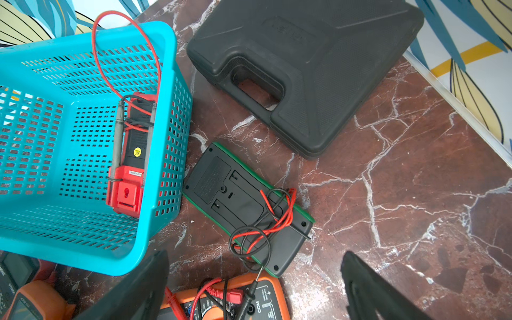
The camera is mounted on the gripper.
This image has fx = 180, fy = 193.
1. Give the up/down error between the gripper's forward axis and the black carrying case at [317, 50], measured in the wrist camera view. Roughly is fine.
up: 4 inches
2. I'm aiming for the teal basket at [59, 224]: left or right from here?
left
3. What lateral offset separates the black carrying case at [317, 50] from the gripper's fingertips? Roughly is fine.
right: 3 inches
4. Along the gripper's forward direction, how far do the fingertips have left to the black carrying case at [317, 50]? Roughly is fine.
7 inches
5. Would the gripper still be short of the teal basket at [59, 224] after advancing 10 inches in the direction it points?
nope
